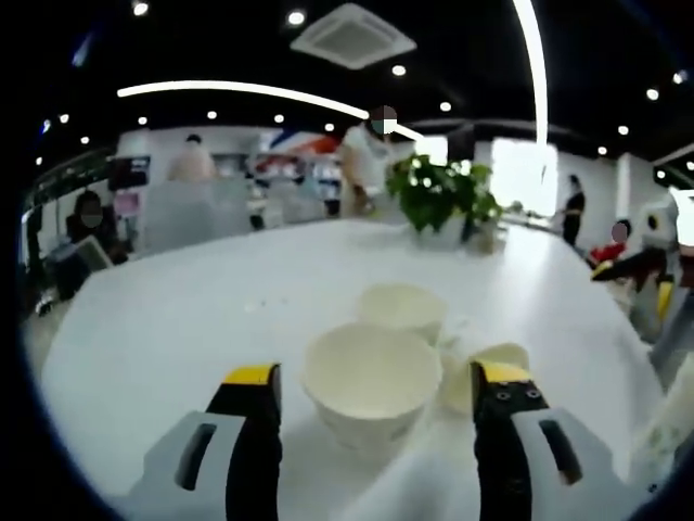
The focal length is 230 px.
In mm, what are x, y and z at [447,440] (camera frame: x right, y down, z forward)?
(59, 132, 133)

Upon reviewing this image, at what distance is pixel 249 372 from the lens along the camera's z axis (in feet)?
0.307

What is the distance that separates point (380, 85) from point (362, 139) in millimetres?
2964

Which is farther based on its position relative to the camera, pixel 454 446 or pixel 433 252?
pixel 433 252

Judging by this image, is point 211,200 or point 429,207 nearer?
point 429,207

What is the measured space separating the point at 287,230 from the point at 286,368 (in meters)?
0.765

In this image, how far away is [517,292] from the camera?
0.397 metres

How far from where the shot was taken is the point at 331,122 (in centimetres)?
527.1

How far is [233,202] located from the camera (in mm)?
790

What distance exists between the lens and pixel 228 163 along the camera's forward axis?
3803mm

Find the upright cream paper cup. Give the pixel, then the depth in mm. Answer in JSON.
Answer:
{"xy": [371, 382], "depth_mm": 105}

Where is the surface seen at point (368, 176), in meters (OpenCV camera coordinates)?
(-0.015, -0.559, 1.353)

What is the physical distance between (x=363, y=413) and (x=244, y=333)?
22.4 cm

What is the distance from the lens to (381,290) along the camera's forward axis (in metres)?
0.201

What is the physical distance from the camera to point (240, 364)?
0.650 feet

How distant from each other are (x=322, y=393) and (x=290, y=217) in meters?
2.523

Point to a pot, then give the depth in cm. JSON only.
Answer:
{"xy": [439, 236], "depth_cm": 70.6}

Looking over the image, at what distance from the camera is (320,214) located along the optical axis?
8.633 ft

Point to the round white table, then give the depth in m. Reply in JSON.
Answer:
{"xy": [195, 326], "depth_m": 0.244}

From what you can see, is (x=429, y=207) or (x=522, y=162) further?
(x=522, y=162)
